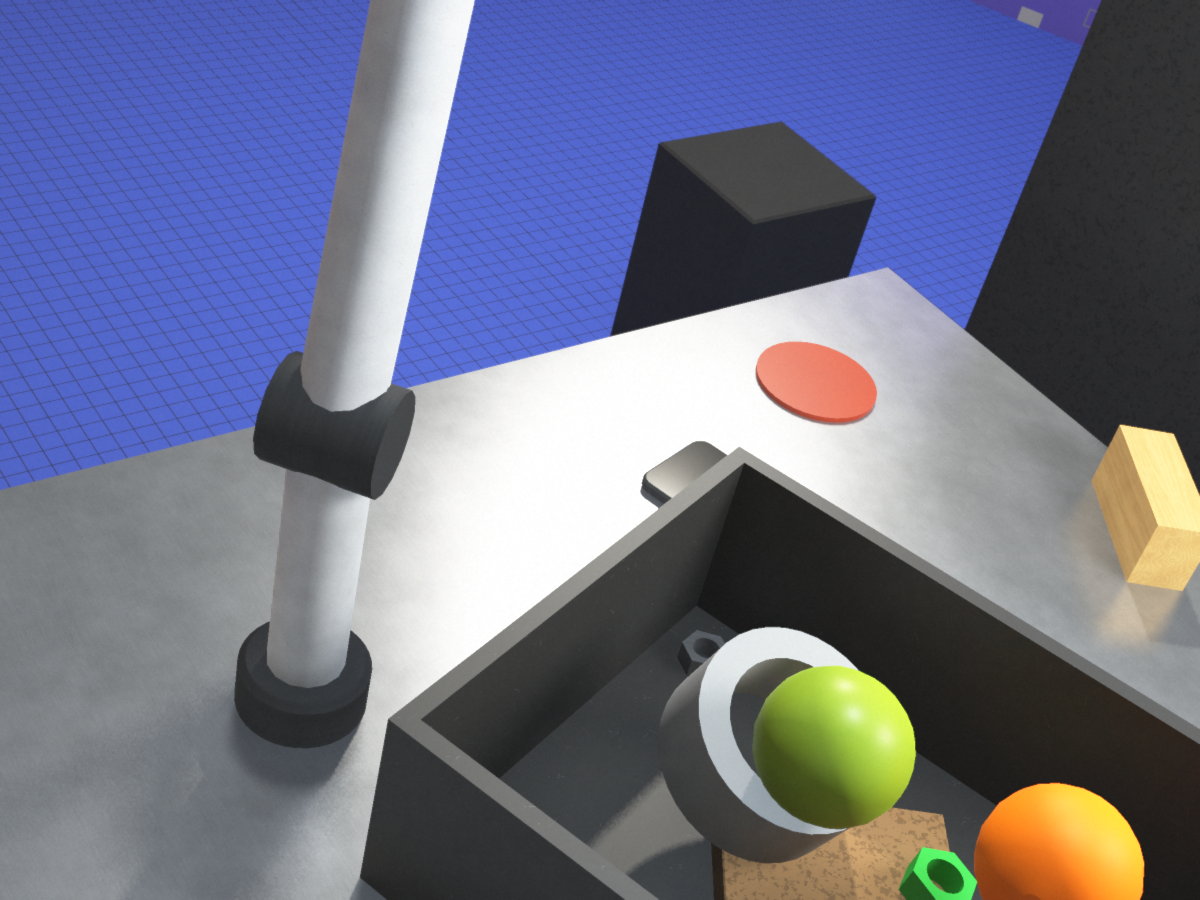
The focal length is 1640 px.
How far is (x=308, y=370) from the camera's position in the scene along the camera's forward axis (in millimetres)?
748

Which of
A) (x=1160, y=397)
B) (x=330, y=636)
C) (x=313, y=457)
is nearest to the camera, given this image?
(x=313, y=457)

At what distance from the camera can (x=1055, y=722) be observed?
2.907 feet

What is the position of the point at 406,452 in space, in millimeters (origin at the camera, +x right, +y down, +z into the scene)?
(-127, 2, 1075)

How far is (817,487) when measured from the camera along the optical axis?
113.3 centimetres

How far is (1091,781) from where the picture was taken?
88.8 cm

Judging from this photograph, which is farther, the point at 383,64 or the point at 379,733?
the point at 379,733

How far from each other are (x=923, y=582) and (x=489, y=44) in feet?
8.712

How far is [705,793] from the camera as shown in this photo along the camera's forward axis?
813 mm

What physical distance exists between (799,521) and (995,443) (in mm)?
337

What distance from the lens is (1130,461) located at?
3.757 feet

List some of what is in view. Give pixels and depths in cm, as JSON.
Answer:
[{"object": "block", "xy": [1150, 507], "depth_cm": 110.4}, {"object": "coaster", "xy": [816, 381], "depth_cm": 122.5}]

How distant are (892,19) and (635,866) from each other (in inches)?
131.72

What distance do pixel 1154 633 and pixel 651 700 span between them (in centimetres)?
36.5

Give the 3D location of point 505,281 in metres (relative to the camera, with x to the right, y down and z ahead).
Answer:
(-0.156, -0.278, 2.709)

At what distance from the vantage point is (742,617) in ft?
3.261

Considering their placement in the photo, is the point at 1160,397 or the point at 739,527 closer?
the point at 739,527

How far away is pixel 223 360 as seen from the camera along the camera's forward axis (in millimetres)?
2403
